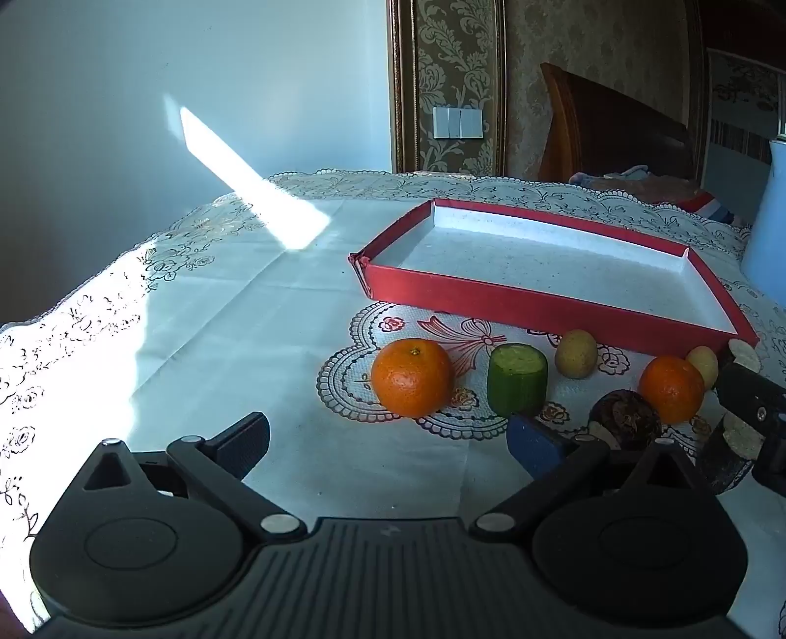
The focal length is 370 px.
Prompt: hey, in this photo is the wooden headboard at (602,131) on the left or right side of the orange at (410,371)?
Response: right

Prompt: For the wooden headboard at (602,131) to reach the orange at (410,371), which depth direction relative to the camera is needed: farther or closer?
Response: closer

Prompt: Is the orange at (410,371) too wide for the robot's fingers, which open to 7 cm?
Response: nope

Prompt: Down or up in the picture: which way must the wooden headboard at (602,131) go to end up at the orange at (410,371)?
Response: down

